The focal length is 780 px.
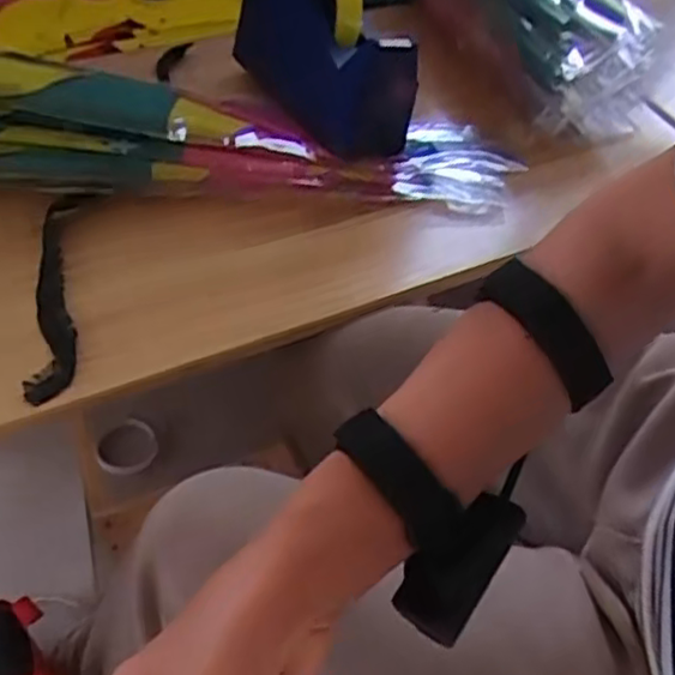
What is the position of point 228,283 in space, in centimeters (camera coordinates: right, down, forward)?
(-8.4, -4.2, 60.5)

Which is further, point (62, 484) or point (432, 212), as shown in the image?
point (62, 484)

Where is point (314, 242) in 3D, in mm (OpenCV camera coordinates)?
(-18, -77, 631)

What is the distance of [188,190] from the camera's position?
2.079 ft

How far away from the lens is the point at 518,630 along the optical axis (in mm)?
419

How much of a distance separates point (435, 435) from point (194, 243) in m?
0.342

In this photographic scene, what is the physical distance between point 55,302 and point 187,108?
0.198 meters

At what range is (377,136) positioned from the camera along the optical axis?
655mm

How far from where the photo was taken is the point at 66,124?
60.3cm

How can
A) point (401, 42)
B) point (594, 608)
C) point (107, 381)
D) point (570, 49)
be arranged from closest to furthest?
point (594, 608) → point (107, 381) → point (401, 42) → point (570, 49)

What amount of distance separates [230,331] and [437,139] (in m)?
0.275

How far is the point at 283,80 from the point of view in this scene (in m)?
0.741

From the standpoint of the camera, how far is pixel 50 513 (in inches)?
40.15

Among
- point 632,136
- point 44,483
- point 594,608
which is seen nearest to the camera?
point 594,608

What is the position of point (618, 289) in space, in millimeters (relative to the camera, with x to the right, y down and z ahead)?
(125, -21, 347)

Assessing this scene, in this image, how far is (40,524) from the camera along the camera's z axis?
1.021 metres

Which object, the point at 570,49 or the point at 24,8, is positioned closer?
the point at 570,49

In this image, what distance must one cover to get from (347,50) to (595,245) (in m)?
0.347

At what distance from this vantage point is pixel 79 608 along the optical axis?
2.877 ft

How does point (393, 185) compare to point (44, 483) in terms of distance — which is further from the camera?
point (44, 483)

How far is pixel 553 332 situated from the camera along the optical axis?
0.346 meters

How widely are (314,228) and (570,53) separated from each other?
10.47 inches

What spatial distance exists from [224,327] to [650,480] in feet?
0.987
